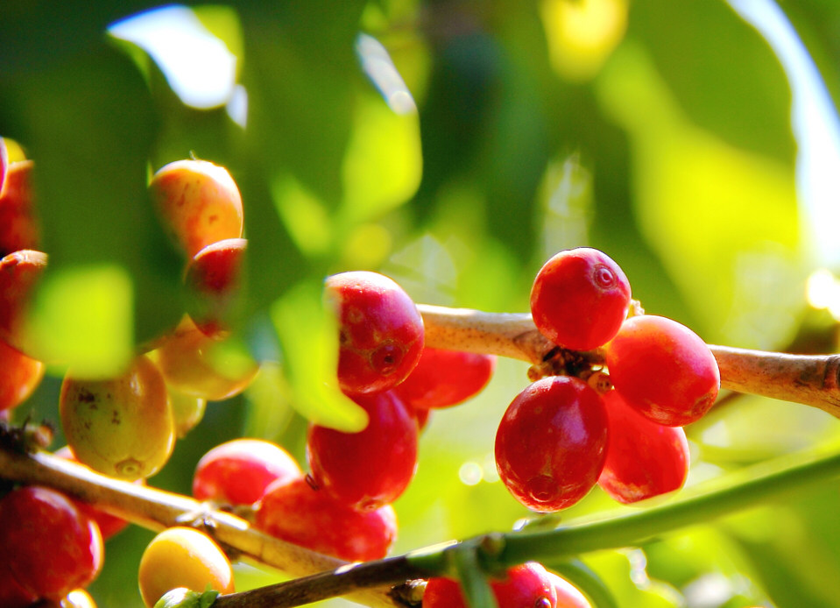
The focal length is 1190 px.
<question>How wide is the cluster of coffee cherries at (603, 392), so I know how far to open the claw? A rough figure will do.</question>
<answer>2 cm</answer>
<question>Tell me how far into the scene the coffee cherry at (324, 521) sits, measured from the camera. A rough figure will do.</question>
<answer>13 cm</answer>
